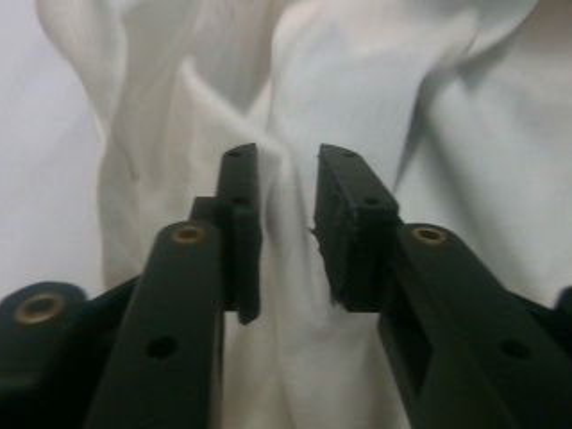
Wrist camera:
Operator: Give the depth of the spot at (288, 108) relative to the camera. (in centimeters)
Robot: 12.4
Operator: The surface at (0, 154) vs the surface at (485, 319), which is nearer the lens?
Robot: surface at (485, 319)
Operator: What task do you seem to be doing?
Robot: Grasping or handling fabric
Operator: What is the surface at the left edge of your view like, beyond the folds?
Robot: Plain, smooth and whitish
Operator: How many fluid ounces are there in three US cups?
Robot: There are 24 US fluid ounces in three US cups.
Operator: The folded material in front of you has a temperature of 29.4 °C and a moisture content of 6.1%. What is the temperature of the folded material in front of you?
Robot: Its temperature is 29.4 °C.
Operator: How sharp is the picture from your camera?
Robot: Somewhat blurry and soft
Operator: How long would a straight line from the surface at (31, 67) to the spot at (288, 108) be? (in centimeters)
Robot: 14.9
